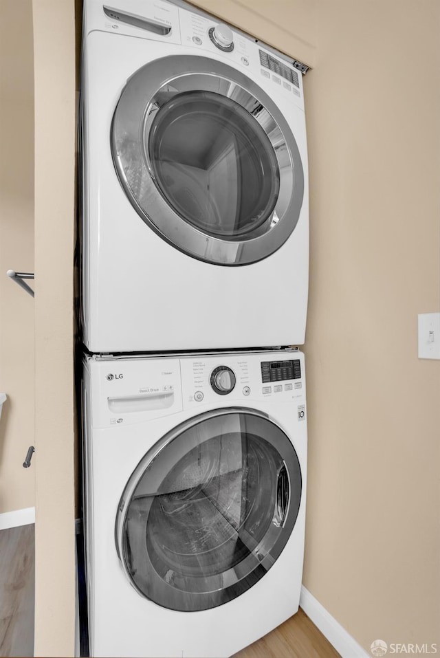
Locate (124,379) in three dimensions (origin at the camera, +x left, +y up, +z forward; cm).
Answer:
(25, -13, 91)

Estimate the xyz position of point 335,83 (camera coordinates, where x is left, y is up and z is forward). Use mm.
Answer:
(-385, 820, 1176)

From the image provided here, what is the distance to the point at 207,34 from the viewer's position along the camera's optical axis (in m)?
1.07

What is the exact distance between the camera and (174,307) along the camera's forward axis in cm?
97

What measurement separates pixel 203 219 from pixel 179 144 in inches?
8.7

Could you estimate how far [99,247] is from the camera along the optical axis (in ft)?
2.88

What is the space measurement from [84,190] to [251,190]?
19.6 inches

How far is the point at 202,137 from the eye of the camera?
104cm

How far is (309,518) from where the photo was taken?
4.16 feet

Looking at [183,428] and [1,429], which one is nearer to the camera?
[183,428]

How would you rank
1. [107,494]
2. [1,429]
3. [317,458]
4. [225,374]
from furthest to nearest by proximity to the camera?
[1,429], [317,458], [225,374], [107,494]

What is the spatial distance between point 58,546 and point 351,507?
2.74ft

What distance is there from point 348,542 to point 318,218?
1070 millimetres

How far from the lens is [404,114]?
3.08ft

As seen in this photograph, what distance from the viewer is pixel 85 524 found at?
3.68 feet

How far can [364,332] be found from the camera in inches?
41.8

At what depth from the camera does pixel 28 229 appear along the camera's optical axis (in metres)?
1.91

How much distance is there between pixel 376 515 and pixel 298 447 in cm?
28

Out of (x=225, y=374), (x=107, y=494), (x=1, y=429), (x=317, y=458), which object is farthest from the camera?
(x=1, y=429)

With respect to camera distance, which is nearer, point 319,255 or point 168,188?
point 168,188

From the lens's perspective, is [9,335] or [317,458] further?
[9,335]

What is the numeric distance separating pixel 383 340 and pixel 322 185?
591mm

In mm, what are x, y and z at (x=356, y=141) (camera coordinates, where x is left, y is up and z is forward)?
(-422, 579, 1089)
